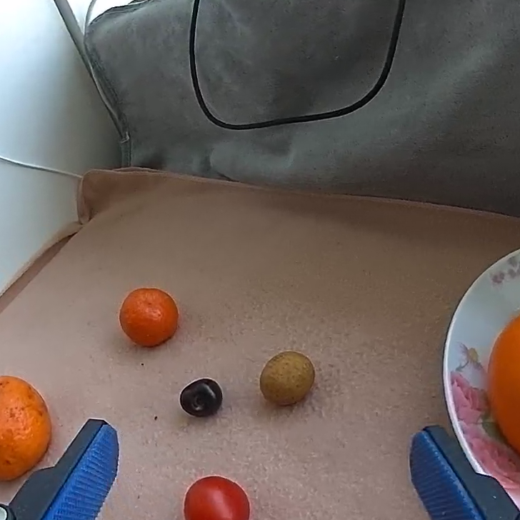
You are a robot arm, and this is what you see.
Is the breadth of the brown longan smaller than 1.2 centimeters?
(A) No
(B) Yes
(A) No
distance from camera to the dark cherry?
(A) 89 centimeters
(B) 37 centimeters
(C) 24 centimeters
(D) 58 centimeters
(C) 24 centimeters
Who is nearer to the camera, the small mandarin at (x=148, y=317) or the brown longan?
(A) the small mandarin
(B) the brown longan
(B) the brown longan
What's the distance from my viewpoint to the red cherry tomato?
(A) 18 centimeters
(B) 27 centimeters
(A) 18 centimeters
I'd like the distance from the camera to the big mandarin at (x=2, y=427).
(A) 11 centimeters
(B) 5 centimeters
(C) 23 centimeters
(D) 50 centimeters
(C) 23 centimeters
Measure the width of the small mandarin at (x=148, y=317) from the image.
(A) 20 centimeters
(B) 43 centimeters
(C) 4 centimeters
(D) 9 centimeters
(C) 4 centimeters
